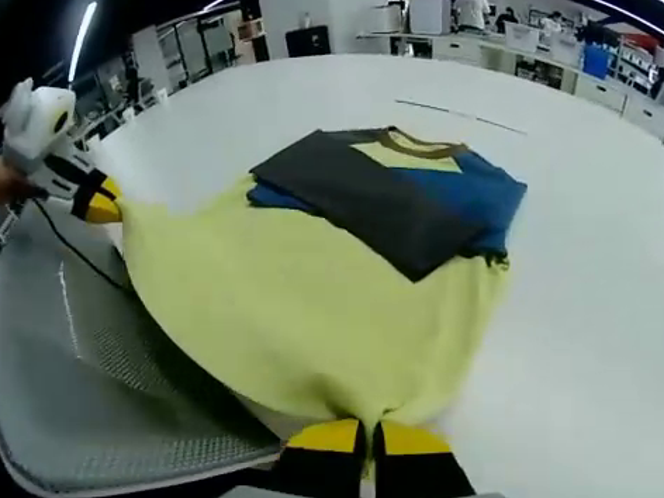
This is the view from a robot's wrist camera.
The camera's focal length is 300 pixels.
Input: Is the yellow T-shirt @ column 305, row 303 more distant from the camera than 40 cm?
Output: Nope.
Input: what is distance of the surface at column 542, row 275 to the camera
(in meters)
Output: 0.216
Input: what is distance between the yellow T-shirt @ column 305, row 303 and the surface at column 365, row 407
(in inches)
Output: 3.8
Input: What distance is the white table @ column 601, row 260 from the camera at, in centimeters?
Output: 21.2
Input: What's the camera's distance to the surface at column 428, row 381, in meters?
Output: 0.162
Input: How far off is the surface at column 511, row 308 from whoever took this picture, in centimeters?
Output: 19.9
